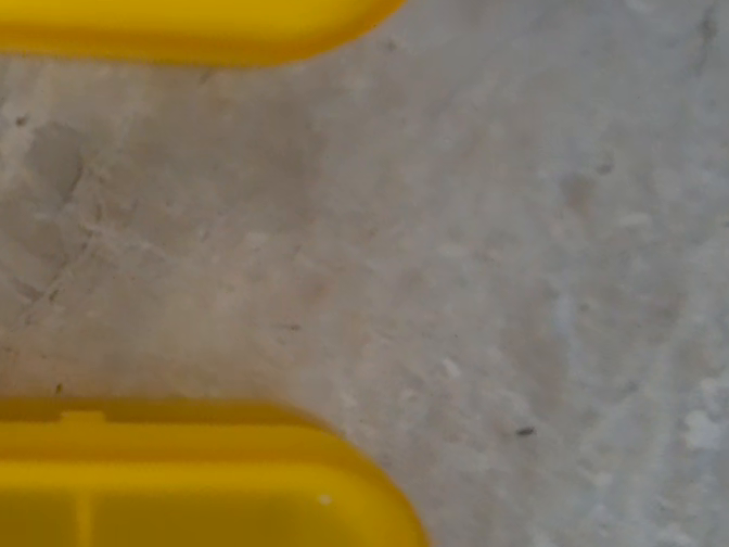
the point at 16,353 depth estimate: 8.2 centimeters
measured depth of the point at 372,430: 10.4 centimeters
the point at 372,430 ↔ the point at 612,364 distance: 3.3 centimeters
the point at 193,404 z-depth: 9.2 centimeters
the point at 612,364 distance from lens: 11.7 centimeters
